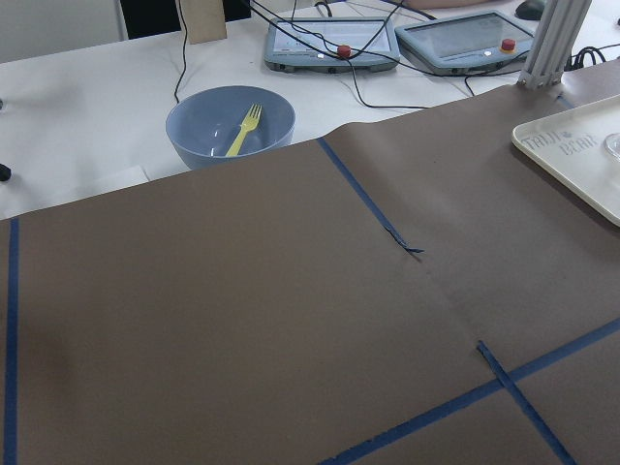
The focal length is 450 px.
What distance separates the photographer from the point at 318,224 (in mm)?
525

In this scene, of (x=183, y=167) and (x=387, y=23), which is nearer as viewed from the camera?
(x=183, y=167)

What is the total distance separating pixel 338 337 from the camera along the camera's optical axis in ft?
1.40

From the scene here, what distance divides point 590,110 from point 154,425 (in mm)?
722

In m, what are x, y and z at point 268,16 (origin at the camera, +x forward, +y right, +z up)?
(1.126, -0.104, 0.546)

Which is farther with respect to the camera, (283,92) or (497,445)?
(283,92)

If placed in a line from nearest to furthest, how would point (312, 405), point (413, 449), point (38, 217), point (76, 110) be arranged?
point (413, 449) < point (312, 405) < point (38, 217) < point (76, 110)

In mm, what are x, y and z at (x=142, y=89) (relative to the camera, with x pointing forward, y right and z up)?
(917, -341, 297)

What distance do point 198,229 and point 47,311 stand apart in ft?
0.56

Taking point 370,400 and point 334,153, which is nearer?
point 370,400

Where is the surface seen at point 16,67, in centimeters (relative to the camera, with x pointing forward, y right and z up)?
(97.6, -64.0, 36.6)

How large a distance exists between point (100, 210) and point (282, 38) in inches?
25.76

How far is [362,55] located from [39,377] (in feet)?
2.73

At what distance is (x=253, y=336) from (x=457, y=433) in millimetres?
195

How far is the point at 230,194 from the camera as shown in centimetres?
55.8

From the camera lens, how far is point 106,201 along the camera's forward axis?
549mm

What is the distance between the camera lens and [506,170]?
593 millimetres

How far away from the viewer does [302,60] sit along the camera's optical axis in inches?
37.22

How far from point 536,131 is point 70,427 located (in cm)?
66.3

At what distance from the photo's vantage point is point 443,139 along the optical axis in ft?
2.10

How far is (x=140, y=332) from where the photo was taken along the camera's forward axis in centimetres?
42.9

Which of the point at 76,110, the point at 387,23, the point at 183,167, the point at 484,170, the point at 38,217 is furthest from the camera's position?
the point at 387,23

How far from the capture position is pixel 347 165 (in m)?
0.60
